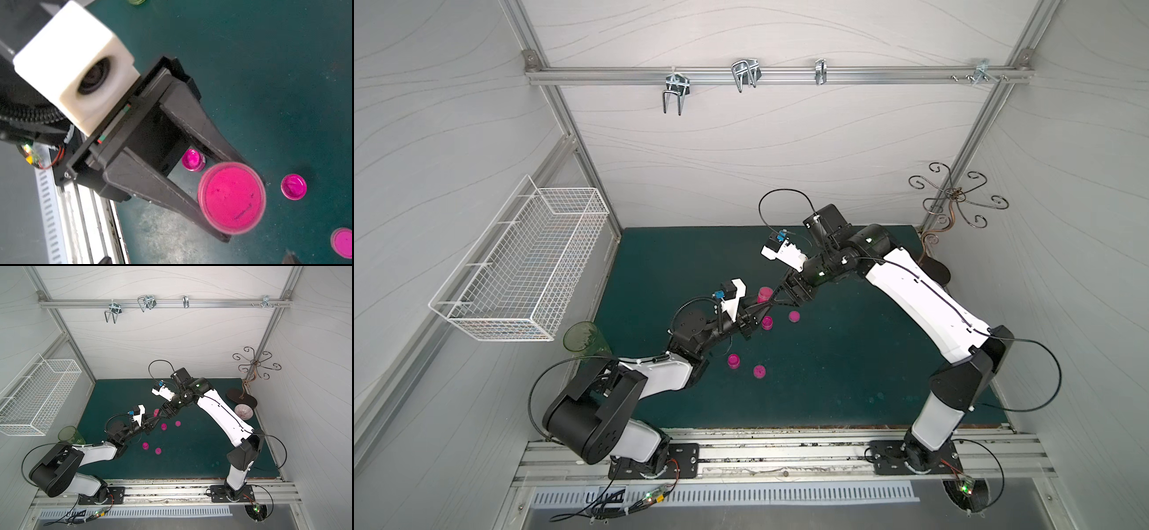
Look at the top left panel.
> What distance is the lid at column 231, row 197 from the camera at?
4.6 inches
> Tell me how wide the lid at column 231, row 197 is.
1.3 inches
